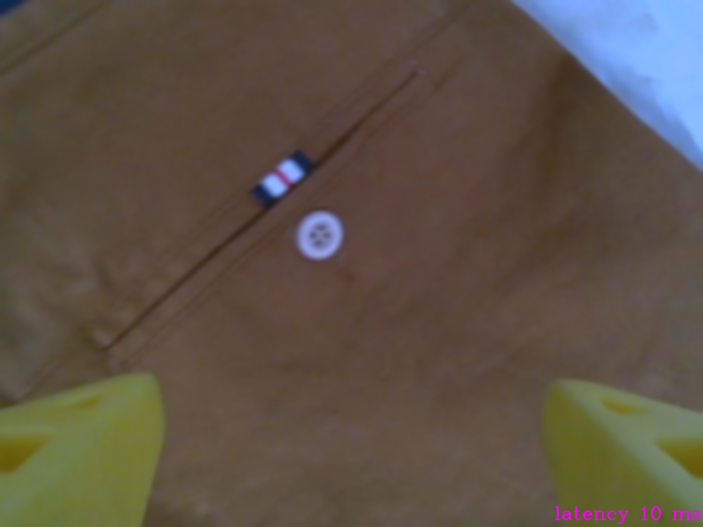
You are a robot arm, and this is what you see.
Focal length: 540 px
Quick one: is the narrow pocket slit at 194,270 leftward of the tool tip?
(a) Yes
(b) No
(a) Yes
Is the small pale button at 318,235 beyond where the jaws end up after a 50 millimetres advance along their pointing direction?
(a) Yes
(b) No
(a) Yes
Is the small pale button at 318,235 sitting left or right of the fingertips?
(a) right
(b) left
(b) left
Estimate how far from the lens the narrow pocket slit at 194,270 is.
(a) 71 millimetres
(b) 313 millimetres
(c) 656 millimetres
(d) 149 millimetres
(d) 149 millimetres
